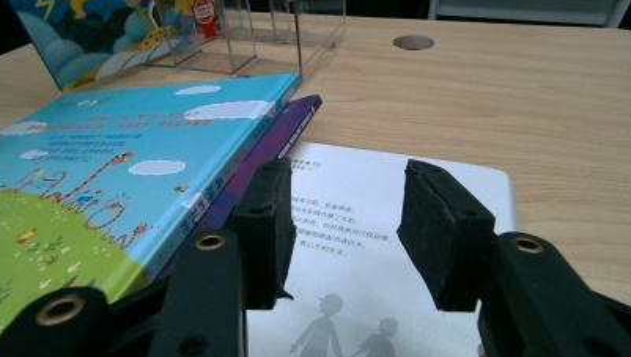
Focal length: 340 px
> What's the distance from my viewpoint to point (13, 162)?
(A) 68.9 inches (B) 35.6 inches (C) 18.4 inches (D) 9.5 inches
(D) 9.5 inches
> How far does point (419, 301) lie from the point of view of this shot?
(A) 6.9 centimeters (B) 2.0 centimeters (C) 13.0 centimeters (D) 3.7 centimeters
(C) 13.0 centimeters
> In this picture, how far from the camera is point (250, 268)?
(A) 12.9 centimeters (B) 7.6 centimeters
(B) 7.6 centimeters
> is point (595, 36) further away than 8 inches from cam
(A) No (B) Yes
(B) Yes
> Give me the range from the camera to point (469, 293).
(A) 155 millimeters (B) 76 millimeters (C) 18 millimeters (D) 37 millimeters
(B) 76 millimeters
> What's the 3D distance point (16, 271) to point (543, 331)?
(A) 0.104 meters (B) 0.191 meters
(B) 0.191 meters
